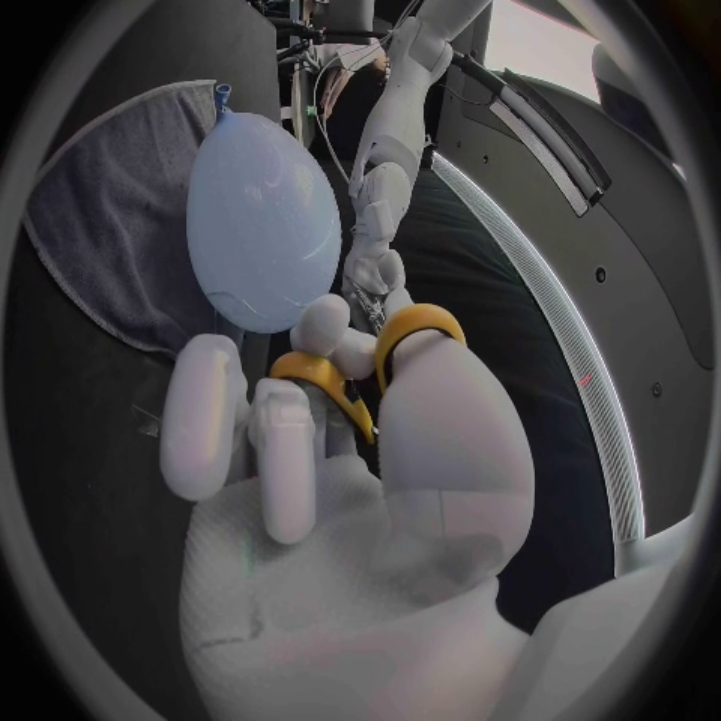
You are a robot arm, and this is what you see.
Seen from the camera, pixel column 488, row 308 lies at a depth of 1.08 metres.
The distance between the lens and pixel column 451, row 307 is 1.04 metres.
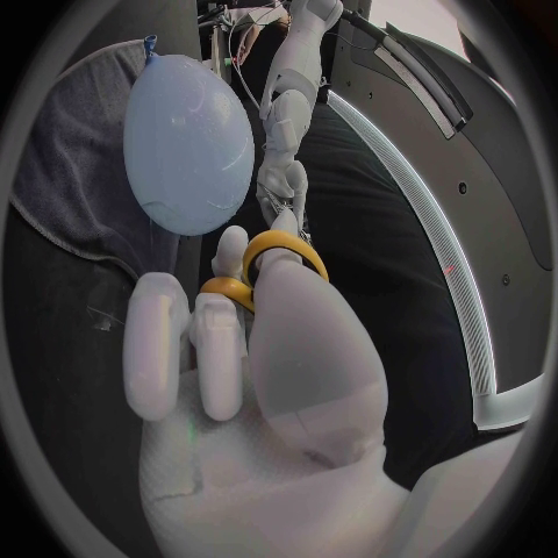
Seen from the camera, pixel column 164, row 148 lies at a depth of 0.10 metres.
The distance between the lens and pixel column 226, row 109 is 0.12 metres.
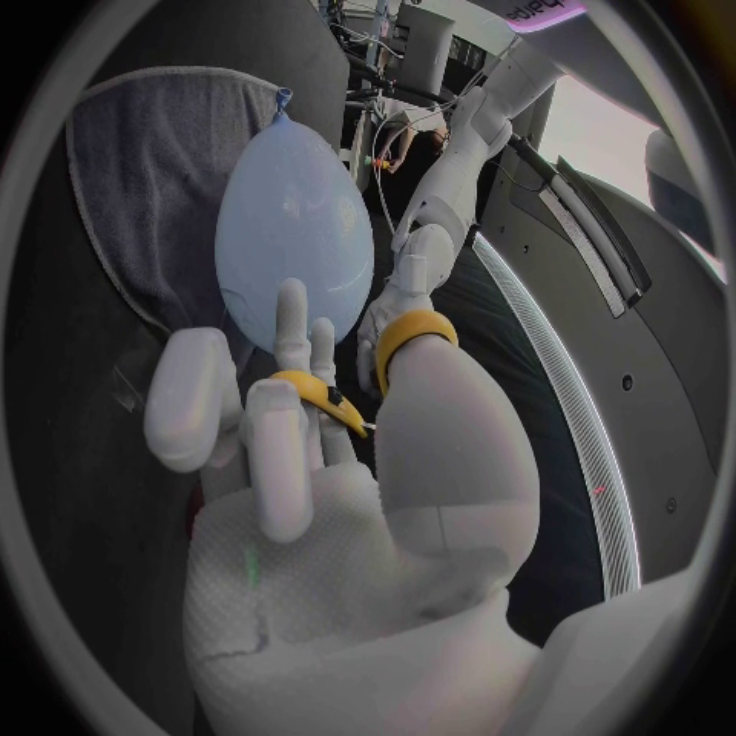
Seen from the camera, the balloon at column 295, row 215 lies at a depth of 0.13 metres.
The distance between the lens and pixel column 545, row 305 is 1.33 metres.
